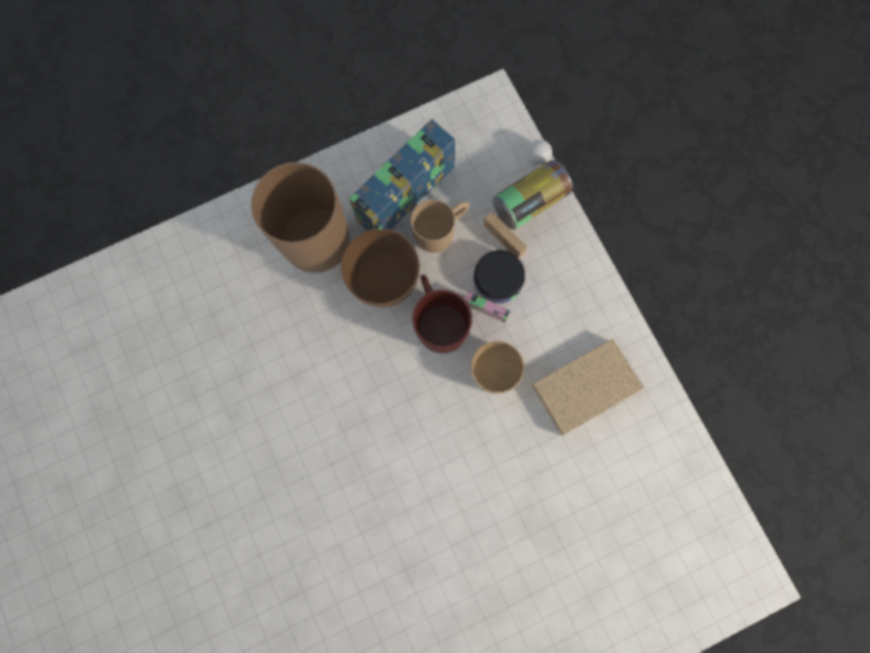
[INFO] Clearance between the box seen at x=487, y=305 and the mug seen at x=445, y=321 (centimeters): 1.0
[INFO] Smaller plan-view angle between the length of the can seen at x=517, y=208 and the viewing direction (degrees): 61
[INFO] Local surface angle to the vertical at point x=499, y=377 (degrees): 90
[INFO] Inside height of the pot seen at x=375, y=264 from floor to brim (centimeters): 7.0
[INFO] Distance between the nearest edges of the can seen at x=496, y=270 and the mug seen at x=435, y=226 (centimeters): 5.8
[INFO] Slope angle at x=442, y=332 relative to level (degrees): 0
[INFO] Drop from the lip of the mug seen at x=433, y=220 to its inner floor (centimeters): 6.1
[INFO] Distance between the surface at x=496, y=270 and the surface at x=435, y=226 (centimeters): 13.4
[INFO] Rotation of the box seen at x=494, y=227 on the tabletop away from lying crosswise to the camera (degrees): 47
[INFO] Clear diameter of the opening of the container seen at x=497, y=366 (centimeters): 7.9
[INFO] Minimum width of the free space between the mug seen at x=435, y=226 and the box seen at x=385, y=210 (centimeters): 2.3
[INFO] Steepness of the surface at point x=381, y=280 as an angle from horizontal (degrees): 0
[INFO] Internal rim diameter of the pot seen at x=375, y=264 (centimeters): 12.0
